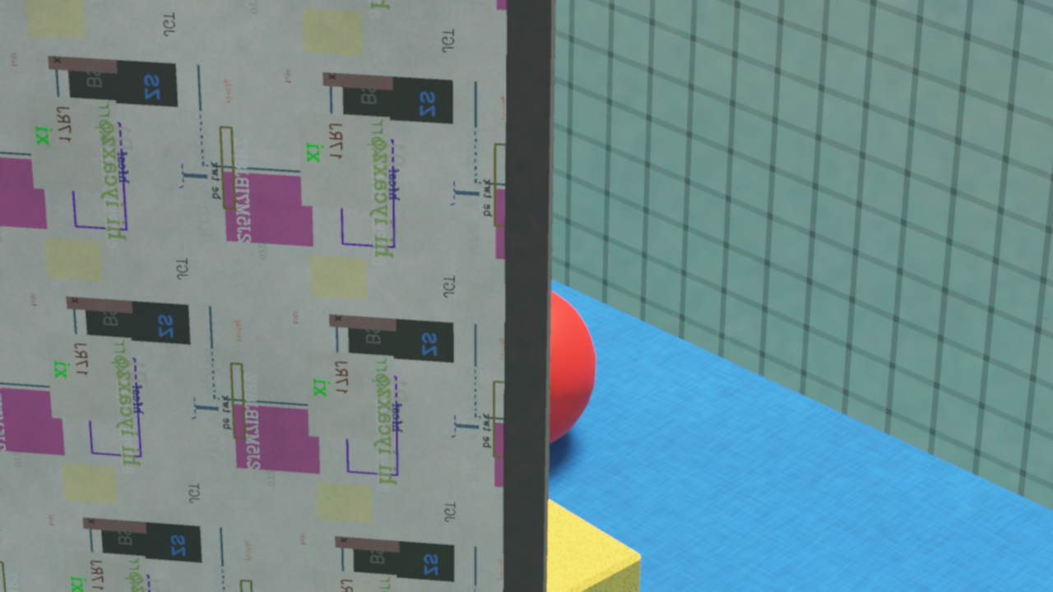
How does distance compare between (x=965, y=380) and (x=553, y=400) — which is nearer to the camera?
(x=553, y=400)

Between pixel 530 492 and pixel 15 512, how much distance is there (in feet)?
0.380

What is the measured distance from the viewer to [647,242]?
1800 mm

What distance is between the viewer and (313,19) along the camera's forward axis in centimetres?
62.6

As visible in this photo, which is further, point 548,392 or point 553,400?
point 553,400

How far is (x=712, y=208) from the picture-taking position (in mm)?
1752

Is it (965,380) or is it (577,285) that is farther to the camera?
(577,285)

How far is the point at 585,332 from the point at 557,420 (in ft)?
0.126

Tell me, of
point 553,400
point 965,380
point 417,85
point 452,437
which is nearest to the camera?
point 417,85

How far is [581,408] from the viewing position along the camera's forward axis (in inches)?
49.18

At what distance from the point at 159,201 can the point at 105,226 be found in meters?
0.014

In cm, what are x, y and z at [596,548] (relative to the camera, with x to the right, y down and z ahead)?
(2.6, 9.3, 114.9)

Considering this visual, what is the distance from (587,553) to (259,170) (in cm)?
52.1

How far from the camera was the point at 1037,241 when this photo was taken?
1.598 meters

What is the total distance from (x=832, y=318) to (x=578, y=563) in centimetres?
60.4

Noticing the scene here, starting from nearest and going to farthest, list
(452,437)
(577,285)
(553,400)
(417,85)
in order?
(417,85) → (452,437) → (553,400) → (577,285)

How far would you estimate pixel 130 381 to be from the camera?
67.4cm

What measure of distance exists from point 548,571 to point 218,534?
45.3 centimetres

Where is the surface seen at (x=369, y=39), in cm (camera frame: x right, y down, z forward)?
(-3.1, -5.1, 62.7)

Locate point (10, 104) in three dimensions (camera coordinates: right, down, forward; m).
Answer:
(-0.106, -0.039, 0.644)

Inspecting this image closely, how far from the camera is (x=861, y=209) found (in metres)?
1.674

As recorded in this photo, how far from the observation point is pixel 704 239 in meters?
1.766

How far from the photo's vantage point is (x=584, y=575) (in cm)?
113.4
